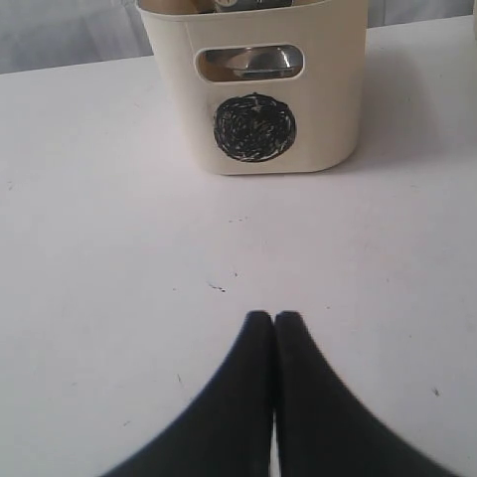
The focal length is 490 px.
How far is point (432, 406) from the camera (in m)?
0.25
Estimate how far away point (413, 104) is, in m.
0.50
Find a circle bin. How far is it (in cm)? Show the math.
Pixel: (264, 83)
Endpoints: (167, 87), (362, 87)
Size in the image = 362 - 167 = 195 px
Physical size ≈ 15.5 cm
Distance from the camera = focal length * physical size / size in the image = 490 * 15.5 / 195 = 38.9 cm
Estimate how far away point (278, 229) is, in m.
0.37
